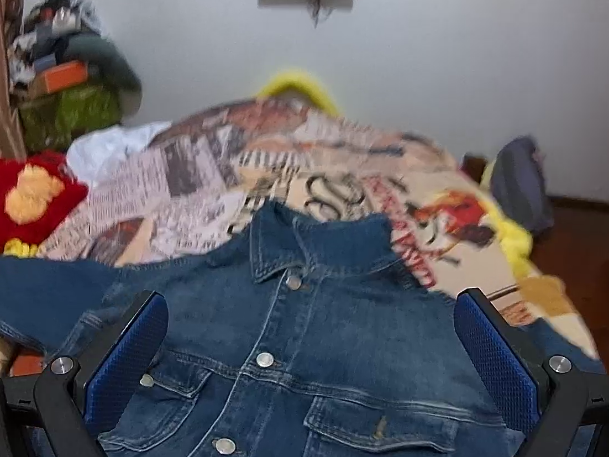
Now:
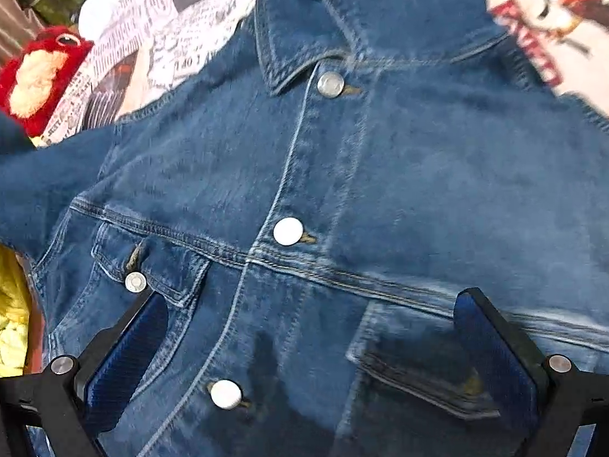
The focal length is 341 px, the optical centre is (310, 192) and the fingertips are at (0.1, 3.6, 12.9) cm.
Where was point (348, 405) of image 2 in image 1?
[306, 449]
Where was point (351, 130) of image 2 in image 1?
[304, 309]
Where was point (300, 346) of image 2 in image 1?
[272, 420]
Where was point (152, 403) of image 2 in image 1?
[165, 453]
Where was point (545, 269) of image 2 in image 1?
[416, 382]
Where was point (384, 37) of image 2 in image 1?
[327, 257]
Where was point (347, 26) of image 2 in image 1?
[305, 248]
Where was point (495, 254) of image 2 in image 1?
[386, 374]
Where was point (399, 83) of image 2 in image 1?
[333, 285]
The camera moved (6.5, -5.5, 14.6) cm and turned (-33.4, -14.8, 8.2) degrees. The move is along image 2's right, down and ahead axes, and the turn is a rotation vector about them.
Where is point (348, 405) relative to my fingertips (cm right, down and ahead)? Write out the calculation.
Same point in image 1: (306, 449)
Lens distortion: too large to triangulate
Depth ≈ 14.5 cm
Right of the camera ≈ 1.9 cm
Down from the camera ≈ 10.6 cm
From the fingertips = (right, down, depth) − fingertips = (1.9, 10.6, 14.5) − (0.1, 3.6, 12.9) = (1.8, 7.0, 1.6) cm
Between the fingers? no
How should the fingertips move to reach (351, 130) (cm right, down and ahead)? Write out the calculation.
Same point in image 1: (304, 309)
Lens distortion: small
Corrected for the turn = (304, 309) rotated by (33.4, 14.8, -8.2) degrees = (398, 97)
Disparity in x = 398 − 351 = 47 px
Pixels from centre = 398 − 310 = 88 px
Depth = (focal length × move right − pixels from centre × move ahead) ÷ disparity = (341 × 6.5 − 88 × 14.6) ÷ 47 = (2216.5 − 1284.8) ÷ 47 = 931.7 ÷ 47 = 19.8 cm
Right of the camera = (x − centre x) × depth ÷ focal length = (351 − 310) × 19.8 ÷ 341 = 2.4 cm
Down from the camera = (y − centre y) × depth ÷ focal length = (130 − 192) × 19.8 ÷ 341 = -3.6 cm
From the fingertips = (right, down, depth) − fingertips = (2.4, -3.6, 19.8) − (0.1, 3.6, 12.9) = (2.3, -7.2, 6.9) cm
Between the fingers? no
